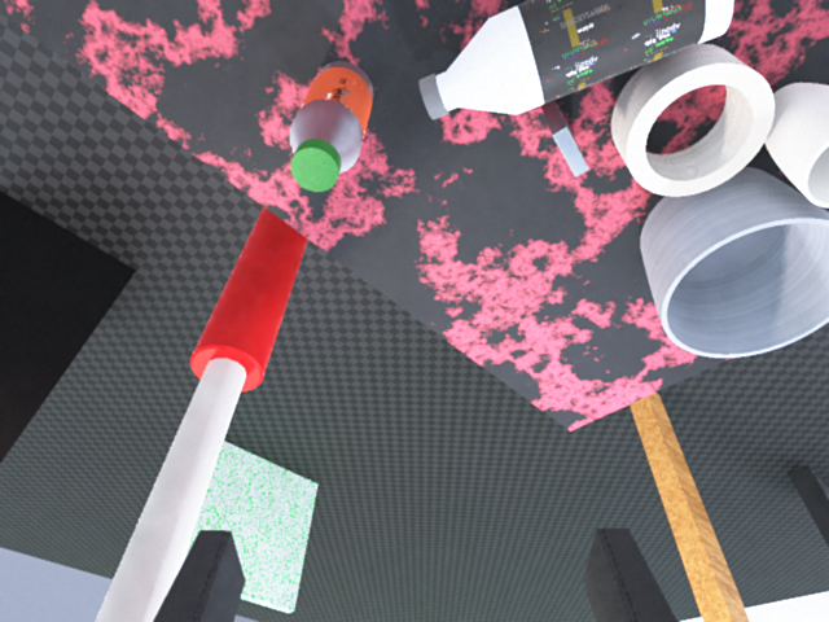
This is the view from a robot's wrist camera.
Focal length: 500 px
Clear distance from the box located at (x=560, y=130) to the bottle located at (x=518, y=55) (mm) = 15
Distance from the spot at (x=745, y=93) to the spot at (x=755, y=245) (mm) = 191
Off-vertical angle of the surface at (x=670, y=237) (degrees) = 6
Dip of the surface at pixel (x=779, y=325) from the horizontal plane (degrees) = 86
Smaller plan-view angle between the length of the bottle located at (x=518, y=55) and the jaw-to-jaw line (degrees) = 23
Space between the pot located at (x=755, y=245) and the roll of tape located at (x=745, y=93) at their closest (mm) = 12
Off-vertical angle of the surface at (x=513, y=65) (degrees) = 73
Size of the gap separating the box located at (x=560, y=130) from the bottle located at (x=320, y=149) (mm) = 138
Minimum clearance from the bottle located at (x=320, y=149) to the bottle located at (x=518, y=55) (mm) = 42
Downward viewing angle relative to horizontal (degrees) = 47
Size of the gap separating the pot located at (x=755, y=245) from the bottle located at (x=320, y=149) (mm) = 269
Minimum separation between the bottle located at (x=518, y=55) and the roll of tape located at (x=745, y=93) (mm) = 14
